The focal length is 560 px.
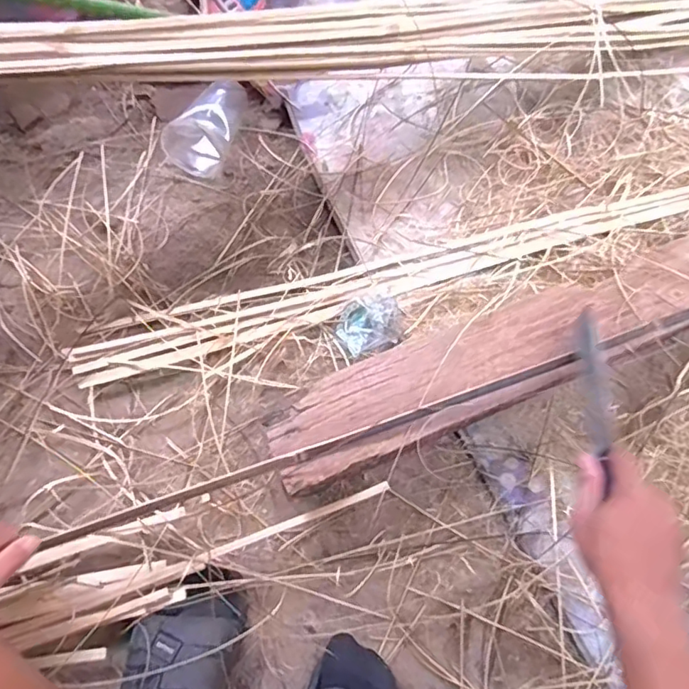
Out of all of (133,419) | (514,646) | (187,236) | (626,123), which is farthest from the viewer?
(626,123)

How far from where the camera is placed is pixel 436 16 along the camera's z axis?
77.4cm

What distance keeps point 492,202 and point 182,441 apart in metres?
0.56

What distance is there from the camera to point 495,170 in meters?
0.87

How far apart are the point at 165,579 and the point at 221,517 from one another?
0.294 feet

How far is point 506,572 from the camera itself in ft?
2.06

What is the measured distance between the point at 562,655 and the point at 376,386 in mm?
351

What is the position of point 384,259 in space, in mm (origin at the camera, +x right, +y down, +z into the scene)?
(57, -121, 795)

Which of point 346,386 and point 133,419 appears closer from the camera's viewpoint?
point 346,386

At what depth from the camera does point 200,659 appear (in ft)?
1.79

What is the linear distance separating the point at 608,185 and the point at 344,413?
580 millimetres

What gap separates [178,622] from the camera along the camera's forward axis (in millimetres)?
577

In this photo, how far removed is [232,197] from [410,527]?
1.742 feet

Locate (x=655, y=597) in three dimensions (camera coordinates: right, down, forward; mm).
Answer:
(242, 197, 435)

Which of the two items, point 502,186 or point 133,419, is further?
point 502,186

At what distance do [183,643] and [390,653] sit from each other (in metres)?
0.22

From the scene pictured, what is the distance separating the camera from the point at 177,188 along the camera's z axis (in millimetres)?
822

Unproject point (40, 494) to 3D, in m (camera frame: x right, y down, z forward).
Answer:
(-0.352, 0.174, 0.650)

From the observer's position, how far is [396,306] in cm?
75.0

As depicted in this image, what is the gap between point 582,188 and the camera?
0.86 metres

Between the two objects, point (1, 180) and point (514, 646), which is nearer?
point (514, 646)

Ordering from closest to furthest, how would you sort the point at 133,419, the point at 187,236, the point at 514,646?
the point at 514,646
the point at 133,419
the point at 187,236

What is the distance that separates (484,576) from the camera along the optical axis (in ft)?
2.08
